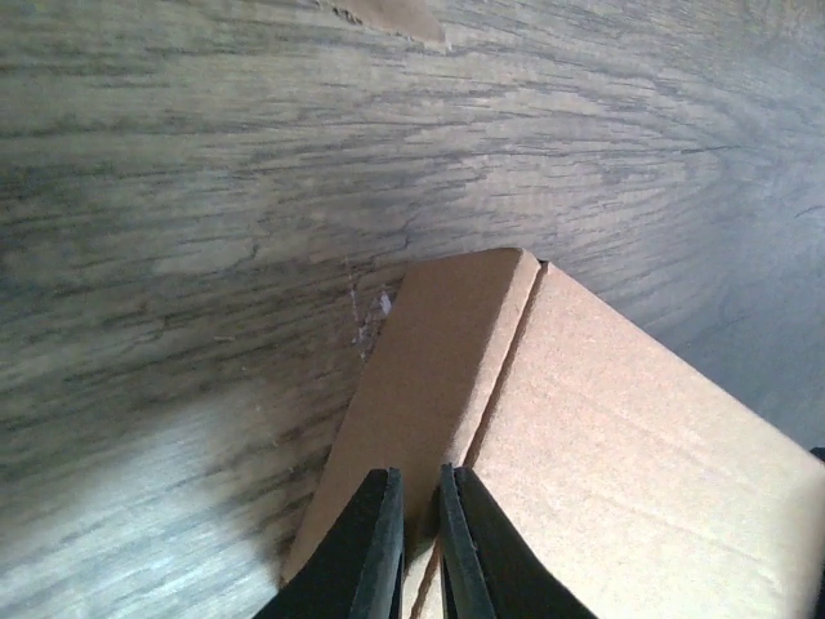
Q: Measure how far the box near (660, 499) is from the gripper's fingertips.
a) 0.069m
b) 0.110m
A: a
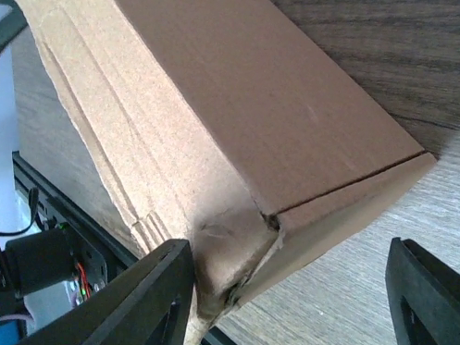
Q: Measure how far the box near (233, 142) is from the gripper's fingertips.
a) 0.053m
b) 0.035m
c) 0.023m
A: b
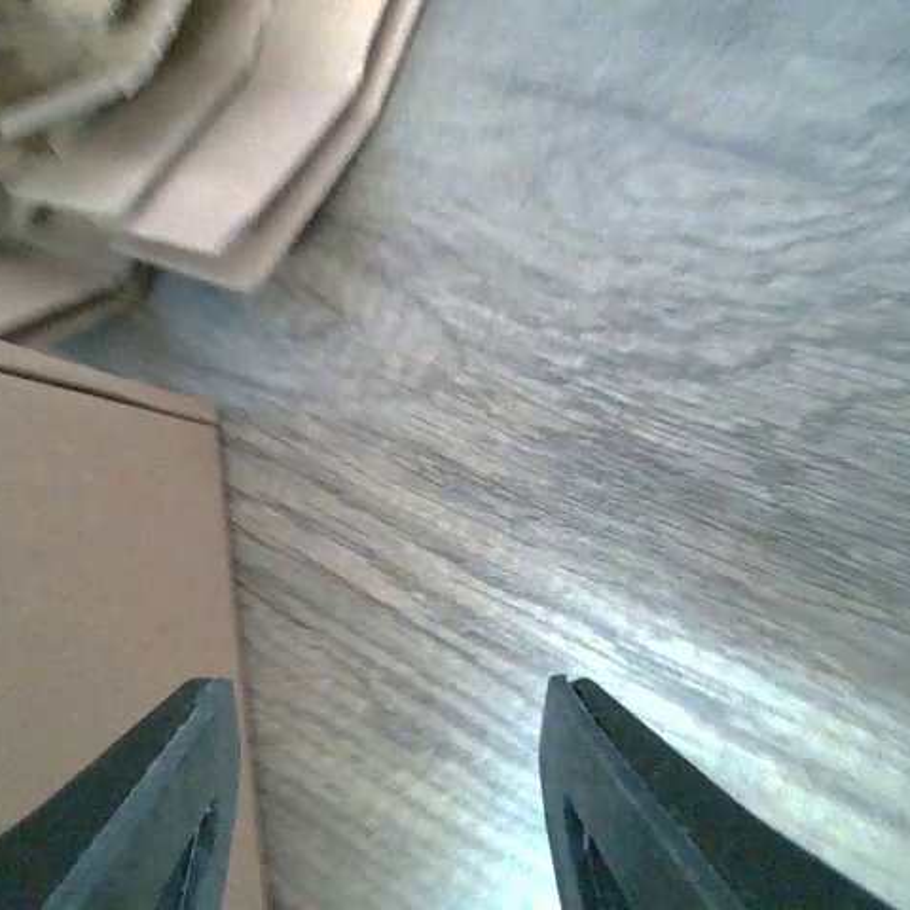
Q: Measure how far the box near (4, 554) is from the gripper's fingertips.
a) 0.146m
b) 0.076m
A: b
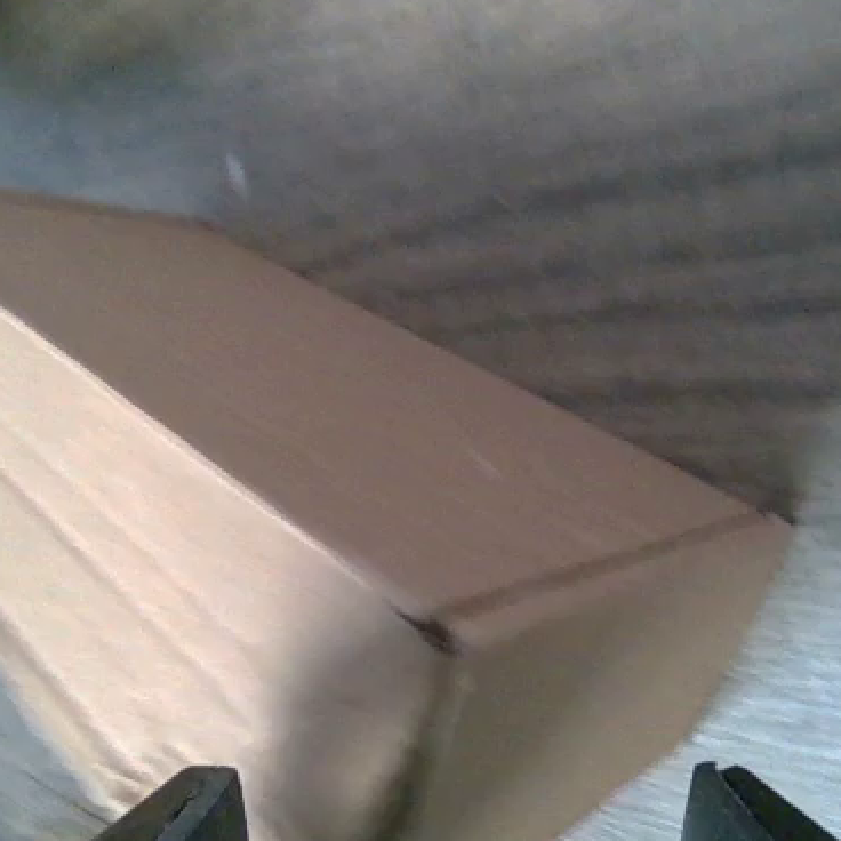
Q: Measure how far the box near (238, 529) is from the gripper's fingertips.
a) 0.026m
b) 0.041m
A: b
